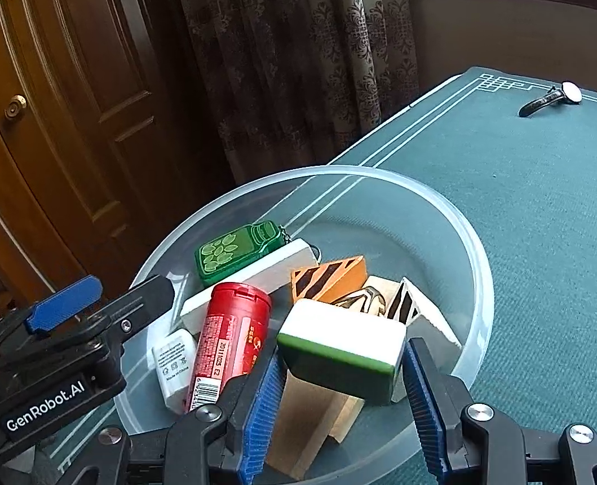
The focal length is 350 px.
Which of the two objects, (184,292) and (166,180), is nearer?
(184,292)

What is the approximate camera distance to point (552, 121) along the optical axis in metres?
0.291

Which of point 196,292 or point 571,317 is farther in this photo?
point 196,292

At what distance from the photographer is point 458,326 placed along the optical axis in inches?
5.72

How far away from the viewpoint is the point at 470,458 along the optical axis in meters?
0.059

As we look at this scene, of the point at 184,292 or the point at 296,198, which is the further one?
the point at 296,198

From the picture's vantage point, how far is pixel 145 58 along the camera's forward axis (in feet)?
2.956

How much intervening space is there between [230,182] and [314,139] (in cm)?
45.4

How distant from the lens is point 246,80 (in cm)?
84.7

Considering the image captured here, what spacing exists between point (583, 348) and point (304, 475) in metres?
0.153

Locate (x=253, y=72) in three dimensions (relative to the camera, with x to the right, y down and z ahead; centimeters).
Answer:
(-12.9, -44.7, 83.7)

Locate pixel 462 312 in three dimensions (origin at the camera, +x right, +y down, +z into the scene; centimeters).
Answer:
(7.7, 3.3, 14.9)

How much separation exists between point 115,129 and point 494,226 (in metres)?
1.069

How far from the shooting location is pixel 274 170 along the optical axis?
3.331ft

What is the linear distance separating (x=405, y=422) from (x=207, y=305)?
12.9 cm

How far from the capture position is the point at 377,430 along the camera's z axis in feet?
0.469

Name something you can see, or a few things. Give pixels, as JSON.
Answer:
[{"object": "clear bowl", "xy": [474, 254]}]

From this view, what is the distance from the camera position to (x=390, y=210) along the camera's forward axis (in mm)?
238
